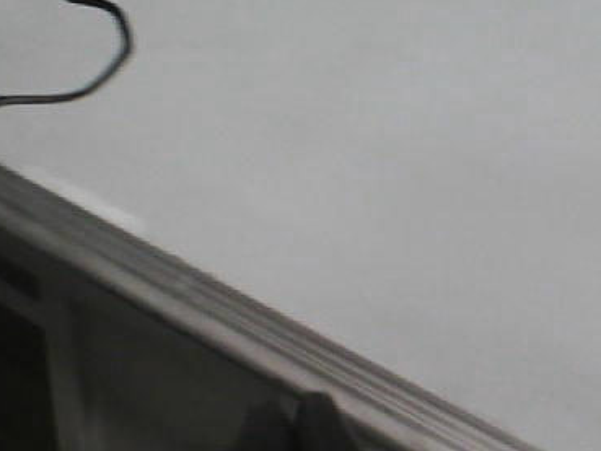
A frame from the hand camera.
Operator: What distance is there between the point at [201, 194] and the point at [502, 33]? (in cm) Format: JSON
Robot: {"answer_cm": 10.9}
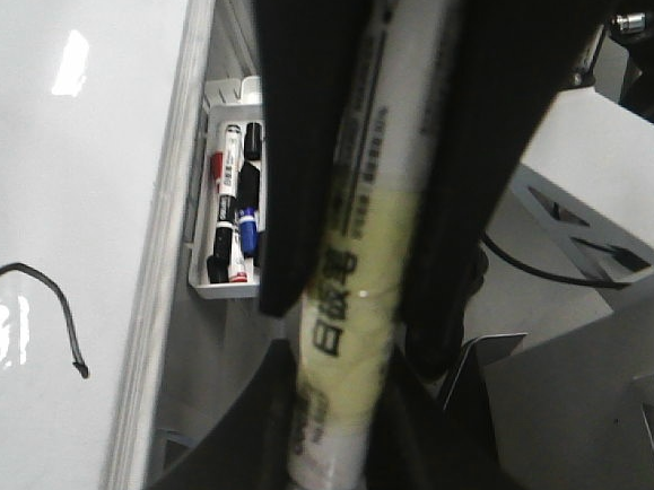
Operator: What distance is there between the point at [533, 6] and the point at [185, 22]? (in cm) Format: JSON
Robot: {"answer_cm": 36.0}
